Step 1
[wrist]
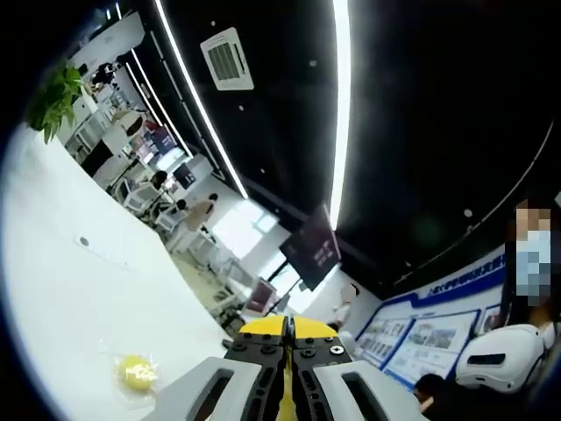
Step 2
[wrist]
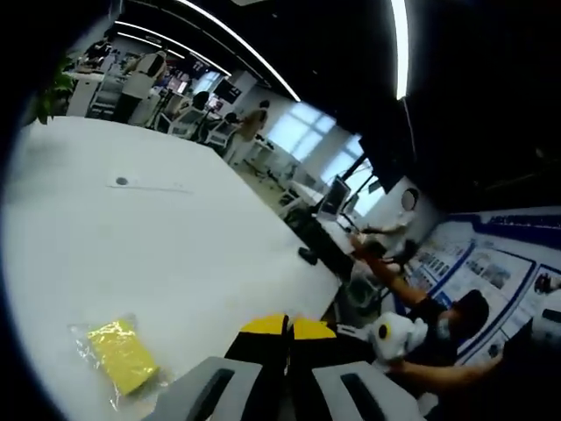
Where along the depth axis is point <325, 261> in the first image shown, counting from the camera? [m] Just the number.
1.23
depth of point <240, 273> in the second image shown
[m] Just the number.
0.44
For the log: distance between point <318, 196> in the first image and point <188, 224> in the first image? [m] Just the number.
2.60
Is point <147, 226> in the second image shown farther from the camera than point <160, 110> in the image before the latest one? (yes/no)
no
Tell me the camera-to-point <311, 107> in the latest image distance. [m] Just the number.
4.34
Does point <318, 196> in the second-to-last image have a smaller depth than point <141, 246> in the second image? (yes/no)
no
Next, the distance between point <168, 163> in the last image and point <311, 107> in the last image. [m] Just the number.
5.03
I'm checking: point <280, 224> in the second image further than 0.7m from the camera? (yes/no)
yes
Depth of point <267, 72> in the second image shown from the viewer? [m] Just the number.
3.74
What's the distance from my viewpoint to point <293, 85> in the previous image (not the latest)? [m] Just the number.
1.81
